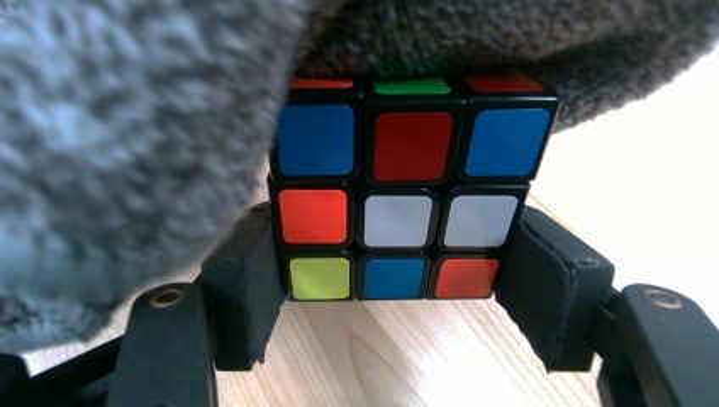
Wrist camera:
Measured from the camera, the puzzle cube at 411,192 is 74 mm away.
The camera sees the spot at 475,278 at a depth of 88 mm.
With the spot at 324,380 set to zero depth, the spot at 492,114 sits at -72 mm.
